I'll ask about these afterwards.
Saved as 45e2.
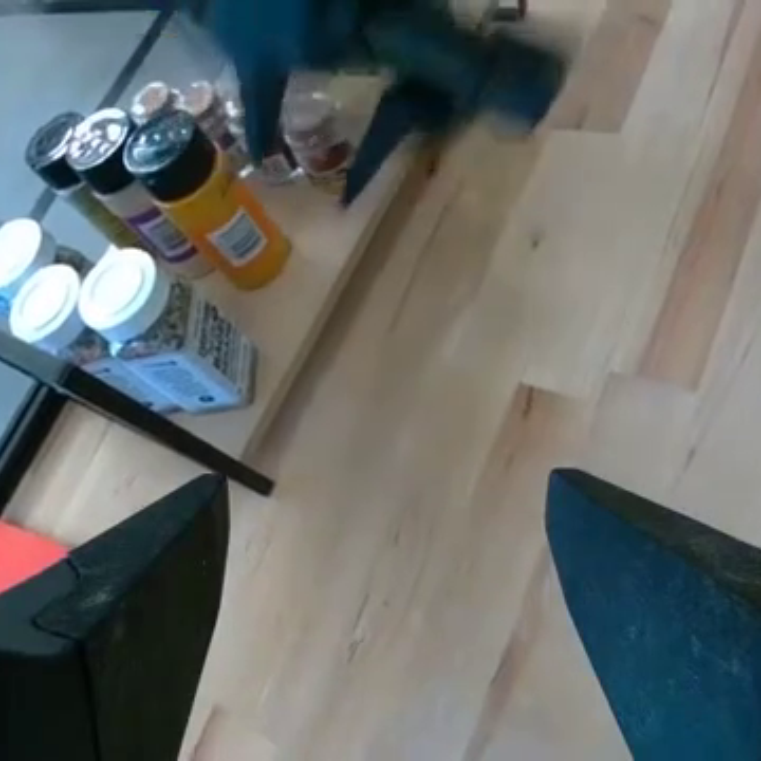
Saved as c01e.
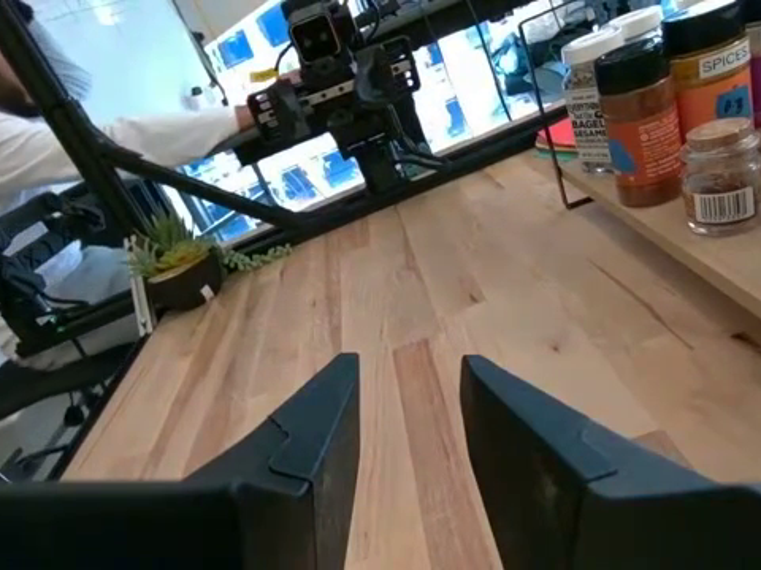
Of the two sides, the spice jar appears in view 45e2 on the left.
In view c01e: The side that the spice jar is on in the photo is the right.
